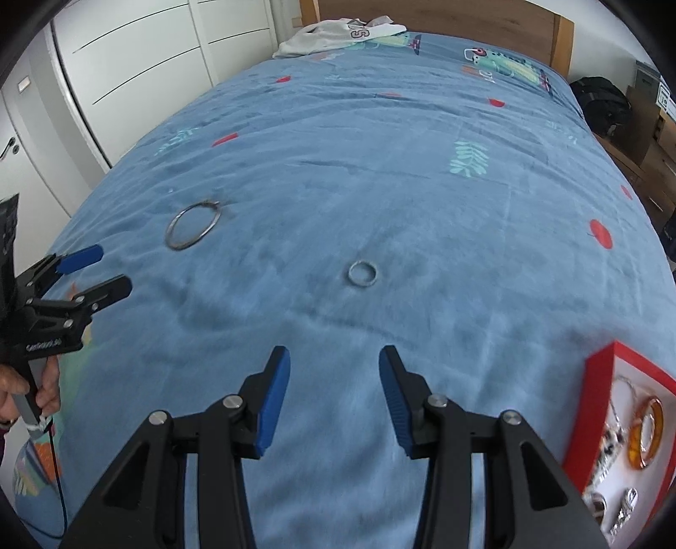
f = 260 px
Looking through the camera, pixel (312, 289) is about 0.179 m away.
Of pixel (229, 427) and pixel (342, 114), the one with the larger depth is pixel (342, 114).
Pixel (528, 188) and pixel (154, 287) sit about 0.411 m from each other.
